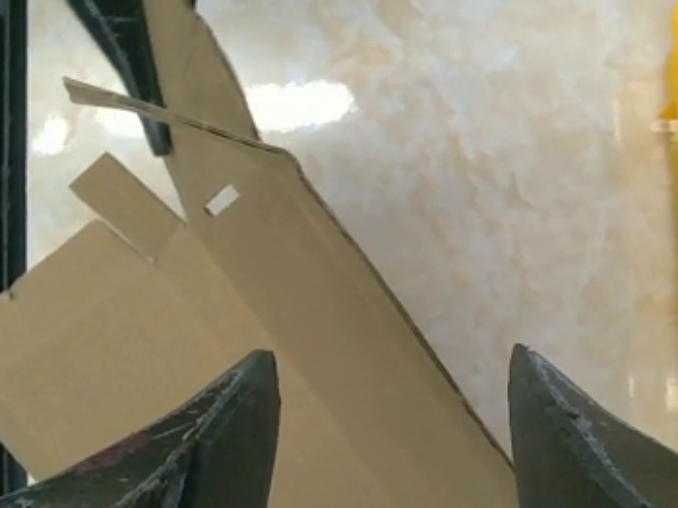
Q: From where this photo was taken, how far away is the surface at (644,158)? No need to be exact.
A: The camera is 0.48 m from the surface at (644,158).
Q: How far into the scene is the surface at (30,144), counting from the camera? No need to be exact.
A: Its depth is about 0.50 m.
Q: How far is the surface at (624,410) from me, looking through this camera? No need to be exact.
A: It's roughly 0.44 m from the lens.
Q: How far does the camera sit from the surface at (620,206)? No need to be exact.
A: It's roughly 0.47 m from the lens.
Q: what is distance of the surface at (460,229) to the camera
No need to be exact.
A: Its depth is about 0.47 m.
